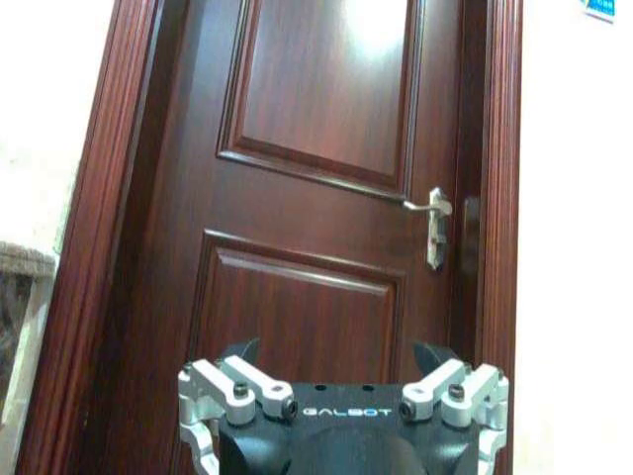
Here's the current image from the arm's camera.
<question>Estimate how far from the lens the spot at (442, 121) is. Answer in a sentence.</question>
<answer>The z-distance from the camera to the spot at (442, 121) is 80.9 cm.</answer>
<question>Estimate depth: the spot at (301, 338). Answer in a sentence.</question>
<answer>Looking through the camera, the spot at (301, 338) is about 68.8 cm away.</answer>
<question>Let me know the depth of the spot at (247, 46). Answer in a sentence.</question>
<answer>Along the camera's viewing axis, the spot at (247, 46) is 73.8 cm out.</answer>
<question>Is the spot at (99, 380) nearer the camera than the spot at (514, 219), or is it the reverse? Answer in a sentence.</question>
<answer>Of the spot at (514, 219) and the spot at (99, 380), the one nearer the lens is the spot at (99, 380).</answer>
